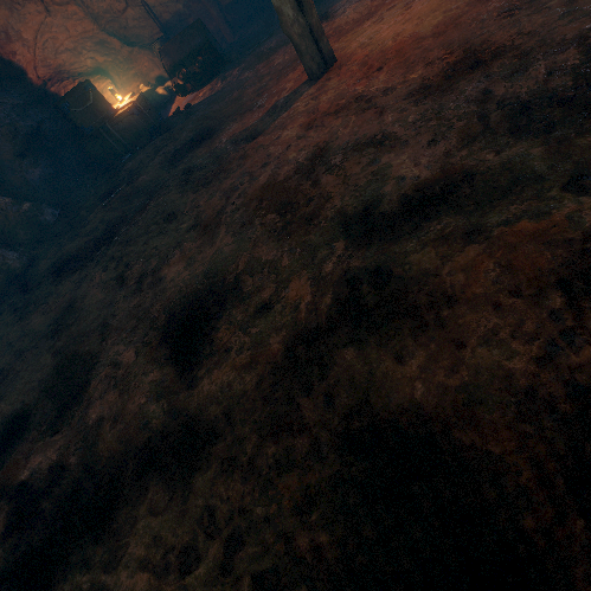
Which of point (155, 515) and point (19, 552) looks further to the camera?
point (19, 552)

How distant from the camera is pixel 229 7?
12250 mm

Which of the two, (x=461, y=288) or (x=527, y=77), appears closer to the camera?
(x=461, y=288)

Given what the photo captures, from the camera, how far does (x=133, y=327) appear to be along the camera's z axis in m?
4.33

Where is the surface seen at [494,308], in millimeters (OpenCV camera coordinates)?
(1171, 72, 2192)

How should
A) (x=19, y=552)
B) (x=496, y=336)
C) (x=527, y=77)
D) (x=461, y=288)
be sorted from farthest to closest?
(x=527, y=77), (x=19, y=552), (x=461, y=288), (x=496, y=336)

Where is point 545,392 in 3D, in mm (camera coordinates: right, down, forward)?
(1223, 470, 1836)

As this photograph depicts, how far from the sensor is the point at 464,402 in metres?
2.00

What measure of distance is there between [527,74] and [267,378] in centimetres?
362

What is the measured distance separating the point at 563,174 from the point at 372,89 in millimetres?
3146

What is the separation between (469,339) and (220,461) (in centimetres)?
180

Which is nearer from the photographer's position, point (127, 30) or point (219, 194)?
point (219, 194)

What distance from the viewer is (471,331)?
7.14ft

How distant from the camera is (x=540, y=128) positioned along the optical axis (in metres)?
2.96

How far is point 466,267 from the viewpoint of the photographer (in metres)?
2.44

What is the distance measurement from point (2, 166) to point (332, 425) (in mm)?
11864

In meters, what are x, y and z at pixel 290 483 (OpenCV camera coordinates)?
(-0.02, 1.11, 2.30)

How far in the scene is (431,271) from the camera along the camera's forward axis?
2.63 meters

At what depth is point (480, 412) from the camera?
76.1 inches

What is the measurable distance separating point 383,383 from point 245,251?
2269 mm

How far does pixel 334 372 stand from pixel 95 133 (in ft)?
33.3

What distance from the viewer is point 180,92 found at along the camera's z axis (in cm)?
1048

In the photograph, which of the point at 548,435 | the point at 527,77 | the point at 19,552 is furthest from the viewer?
the point at 527,77
